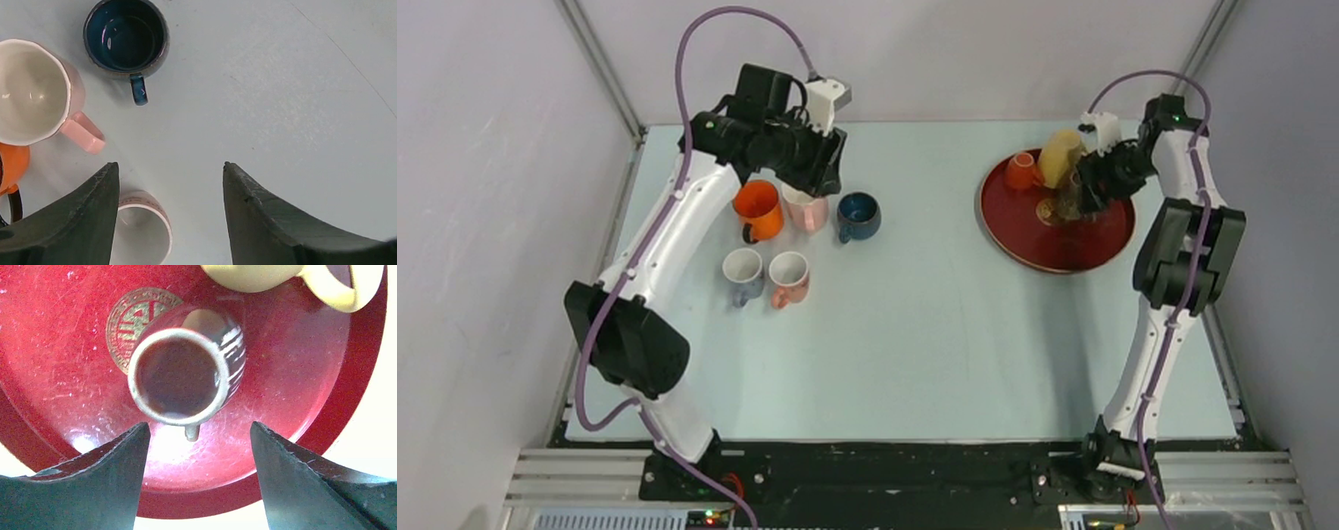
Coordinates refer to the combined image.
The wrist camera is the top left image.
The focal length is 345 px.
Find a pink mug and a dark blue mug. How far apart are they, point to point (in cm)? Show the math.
Pink mug: pixel (24, 92), depth ≈ 37.0 cm
Dark blue mug: pixel (126, 33), depth ≈ 37.5 cm
Offset in the image plane ≈ 12.7 cm
Depth offset = 37.5 - 37.0 = 0.5 cm
Distance = √(offset in the image plane² + depth offset²) = √(12.7² + 0.5²) = 12.7 cm
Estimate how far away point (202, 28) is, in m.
0.385
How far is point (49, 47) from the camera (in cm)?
37.3
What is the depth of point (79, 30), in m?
0.374
